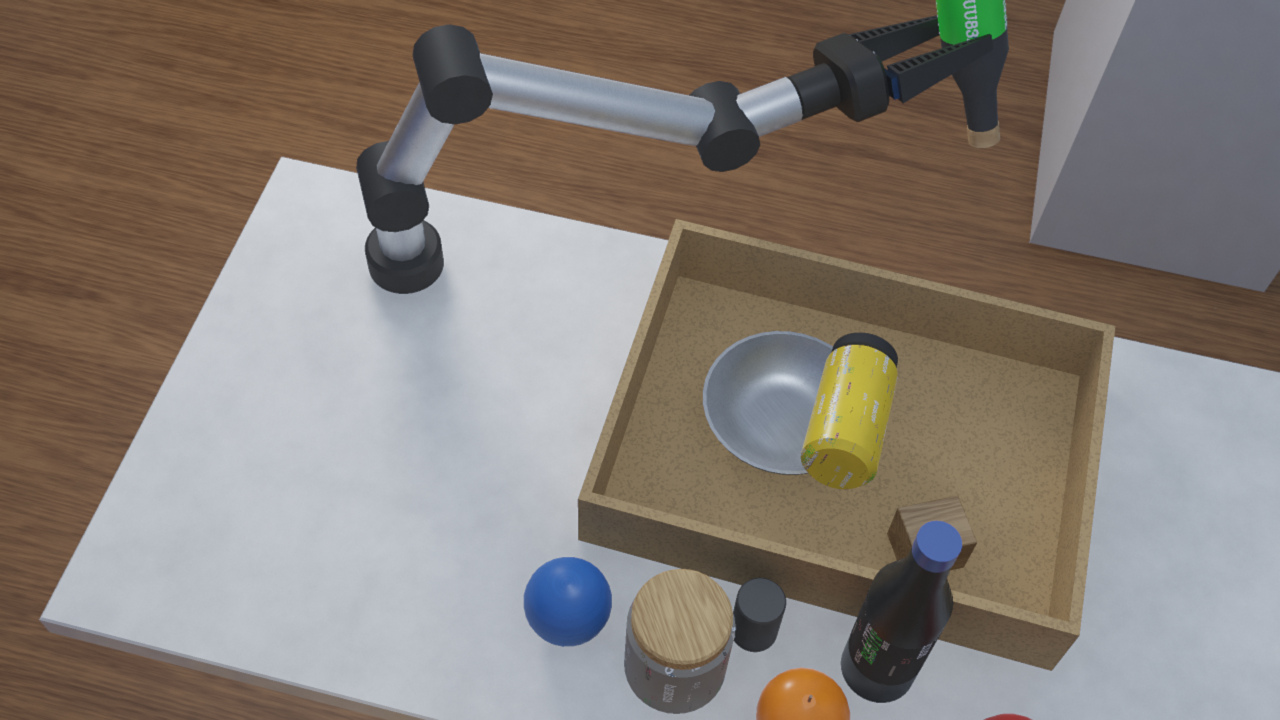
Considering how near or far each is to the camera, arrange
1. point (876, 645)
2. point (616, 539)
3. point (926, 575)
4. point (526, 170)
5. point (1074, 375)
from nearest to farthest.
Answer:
point (926, 575)
point (876, 645)
point (616, 539)
point (1074, 375)
point (526, 170)

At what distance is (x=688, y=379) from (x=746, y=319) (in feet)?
0.29

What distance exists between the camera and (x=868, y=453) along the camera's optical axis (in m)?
1.09

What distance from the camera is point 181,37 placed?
2619mm

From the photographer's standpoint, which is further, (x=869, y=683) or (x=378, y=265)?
(x=378, y=265)

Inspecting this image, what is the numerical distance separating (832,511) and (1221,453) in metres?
0.36

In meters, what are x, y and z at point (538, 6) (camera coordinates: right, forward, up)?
(-0.199, 2.697, 0.692)

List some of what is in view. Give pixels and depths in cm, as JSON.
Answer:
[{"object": "bottle", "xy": [902, 617], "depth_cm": 96.9}]

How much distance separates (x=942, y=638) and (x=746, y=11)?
6.016 ft

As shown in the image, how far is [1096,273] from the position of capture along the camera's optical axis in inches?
93.74

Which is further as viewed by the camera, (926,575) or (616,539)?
(616,539)

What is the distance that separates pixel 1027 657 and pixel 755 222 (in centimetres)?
140.3

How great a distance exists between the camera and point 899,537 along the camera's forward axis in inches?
44.84

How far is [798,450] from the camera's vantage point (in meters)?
1.21

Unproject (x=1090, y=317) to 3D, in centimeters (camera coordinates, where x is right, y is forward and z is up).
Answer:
(76.1, 232.9, 7.2)

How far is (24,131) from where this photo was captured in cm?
247.7

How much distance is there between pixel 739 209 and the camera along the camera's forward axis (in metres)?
2.43

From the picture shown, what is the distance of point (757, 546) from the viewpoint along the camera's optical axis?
108.1 cm
